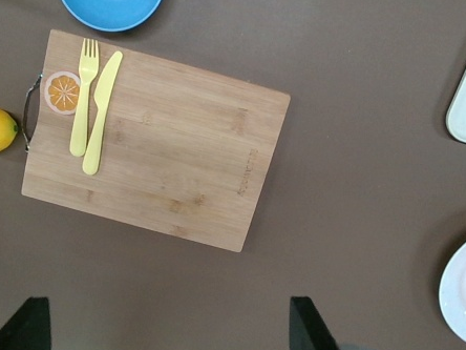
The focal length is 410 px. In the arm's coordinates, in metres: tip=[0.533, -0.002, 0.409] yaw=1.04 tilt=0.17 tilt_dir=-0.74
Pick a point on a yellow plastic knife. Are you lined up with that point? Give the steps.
Yellow plastic knife: at (105, 83)
Spot straight below the gripper: (199, 122)
Gap right in the picture: about -0.124 m
Gap up in the picture: about 0.054 m
Picture right, in the arm's axes = (cos(yaw), sin(yaw)) = (cos(1.04), sin(1.04)) = (0.506, 0.862)
Picture up, in the arm's axes = (-sin(yaw), cos(yaw)) = (-0.862, 0.506)
Move = gap right * picture right + gap up * picture up = -0.124 * (0.506, 0.862) + 0.054 * (-0.862, 0.506) = (-0.109, -0.080) m
Target = tip + move = (0.533, -0.002) + (-0.109, -0.080) = (0.424, -0.082) m
Length of the move = sqrt((-0.109)^2 + (-0.080)^2) = 0.135 m
Lined up (within 0.02 m)? 0.135 >= 0.02, so no
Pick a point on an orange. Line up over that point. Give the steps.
Orange: at (61, 88)
Spot straight below the gripper: (199, 122)
Gap right in the picture: about -0.184 m
Gap up in the picture: about 0.047 m
Picture right, in the arm's axes = (cos(yaw), sin(yaw)) = (cos(1.04), sin(1.04)) = (0.506, 0.862)
Picture up, in the arm's axes = (-sin(yaw), cos(yaw)) = (-0.862, 0.506)
Move = gap right * picture right + gap up * picture up = -0.184 * (0.506, 0.862) + 0.047 * (-0.862, 0.506) = (-0.134, -0.135) m
Target = tip + move = (0.533, -0.002) + (-0.134, -0.135) = (0.399, -0.137) m
Length of the move = sqrt((-0.134)^2 + (-0.135)^2) = 0.190 m
Lined up before the move (within 0.02 m)? 0.190 >= 0.02, so no
